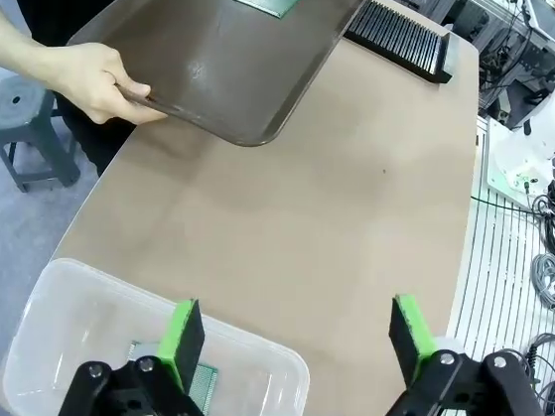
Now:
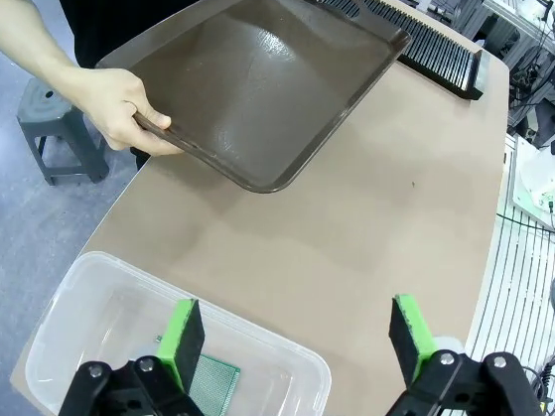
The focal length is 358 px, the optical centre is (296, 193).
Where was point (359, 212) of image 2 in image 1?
[330, 203]
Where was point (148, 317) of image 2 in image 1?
[122, 322]
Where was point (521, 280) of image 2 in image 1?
[500, 262]
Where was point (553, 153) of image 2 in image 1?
[526, 133]
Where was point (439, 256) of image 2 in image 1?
[414, 243]
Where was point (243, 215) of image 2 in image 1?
[212, 212]
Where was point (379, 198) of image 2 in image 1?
[350, 187]
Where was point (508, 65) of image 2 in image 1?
[478, 47]
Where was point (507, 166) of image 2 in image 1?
[480, 148]
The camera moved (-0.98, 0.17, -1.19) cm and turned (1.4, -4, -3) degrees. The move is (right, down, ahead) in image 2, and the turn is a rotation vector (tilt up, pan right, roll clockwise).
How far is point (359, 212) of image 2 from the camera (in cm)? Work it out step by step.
Match in image 1: (330, 203)
Lens distortion: small
With the camera's turn undone = (330, 203) rotated by (-1.4, 4, 3) degrees = (355, 214)
Shift in x = 355 - 359 = -4 px, too small to triangulate
Depth by eye ≈ 56.9 cm
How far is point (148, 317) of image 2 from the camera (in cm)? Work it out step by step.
Match in image 1: (122, 322)
Lens distortion: too large to triangulate
Depth by eye ≈ 43.8 cm
